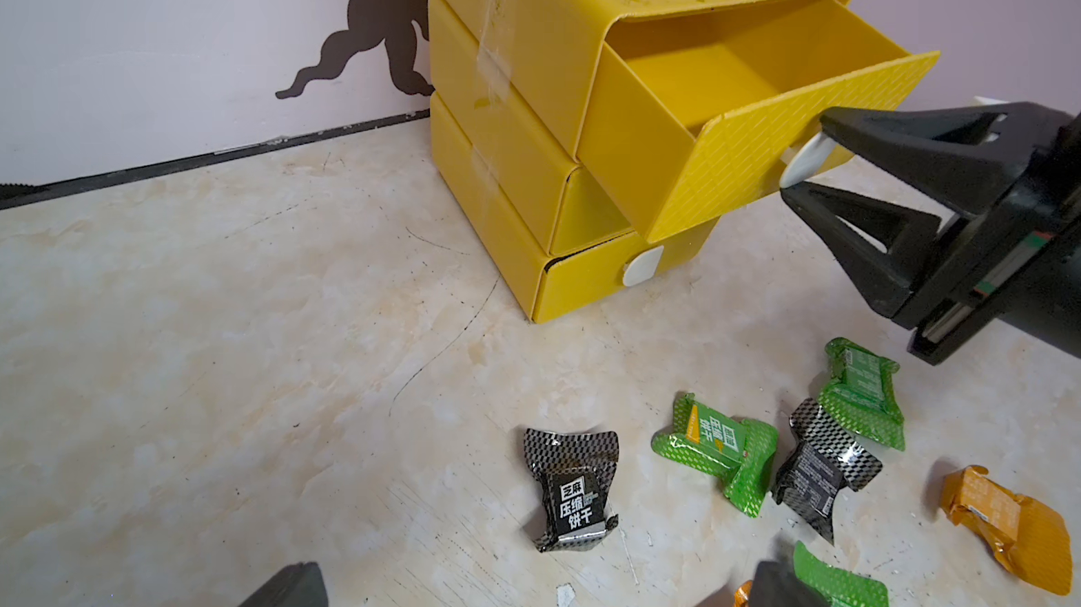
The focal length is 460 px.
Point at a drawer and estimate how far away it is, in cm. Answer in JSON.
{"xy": [573, 219], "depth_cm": 28.9}
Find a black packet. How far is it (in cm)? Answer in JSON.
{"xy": [573, 460], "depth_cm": 31.6}
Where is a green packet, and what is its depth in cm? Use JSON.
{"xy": [721, 445], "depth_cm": 32.8}
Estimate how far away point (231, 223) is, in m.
0.388
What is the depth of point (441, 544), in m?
0.284
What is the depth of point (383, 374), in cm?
33.7
